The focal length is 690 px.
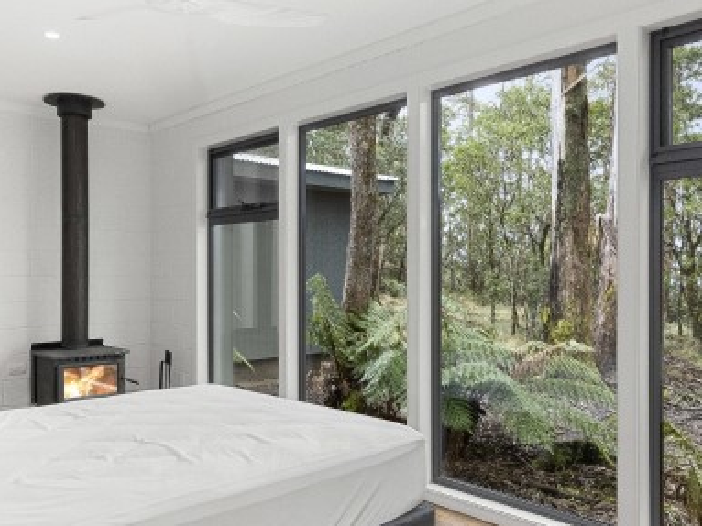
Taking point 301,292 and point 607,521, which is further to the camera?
point 301,292

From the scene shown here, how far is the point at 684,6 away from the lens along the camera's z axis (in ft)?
9.44

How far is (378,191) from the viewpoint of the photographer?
14.3 feet

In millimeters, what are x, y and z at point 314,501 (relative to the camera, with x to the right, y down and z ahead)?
(-120, 762, 2154)

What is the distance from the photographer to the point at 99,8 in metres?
3.56

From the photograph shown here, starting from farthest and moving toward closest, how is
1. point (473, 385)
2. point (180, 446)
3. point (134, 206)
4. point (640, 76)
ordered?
point (134, 206) → point (473, 385) → point (640, 76) → point (180, 446)

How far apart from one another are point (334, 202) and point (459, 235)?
43.5 inches

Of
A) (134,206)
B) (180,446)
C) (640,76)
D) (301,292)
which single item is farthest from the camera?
(134,206)

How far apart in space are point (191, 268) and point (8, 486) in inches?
148

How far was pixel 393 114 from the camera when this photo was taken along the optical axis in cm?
422

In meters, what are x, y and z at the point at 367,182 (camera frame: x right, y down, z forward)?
(0.10, -0.51, 4.43)

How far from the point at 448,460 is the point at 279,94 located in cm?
270

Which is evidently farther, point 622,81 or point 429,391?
point 429,391

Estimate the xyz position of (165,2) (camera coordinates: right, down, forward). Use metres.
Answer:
(-0.75, -1.05, 2.79)

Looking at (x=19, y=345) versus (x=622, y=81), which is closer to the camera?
(x=622, y=81)

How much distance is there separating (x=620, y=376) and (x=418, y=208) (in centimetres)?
140

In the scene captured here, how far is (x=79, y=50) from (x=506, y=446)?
3.41 m

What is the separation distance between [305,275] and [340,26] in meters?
1.64

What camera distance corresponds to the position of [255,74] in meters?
4.71

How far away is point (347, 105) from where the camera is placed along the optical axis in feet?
14.2

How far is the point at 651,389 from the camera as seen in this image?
3.00 meters

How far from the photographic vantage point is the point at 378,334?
14.1ft

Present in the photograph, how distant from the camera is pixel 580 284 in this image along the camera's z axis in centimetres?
340
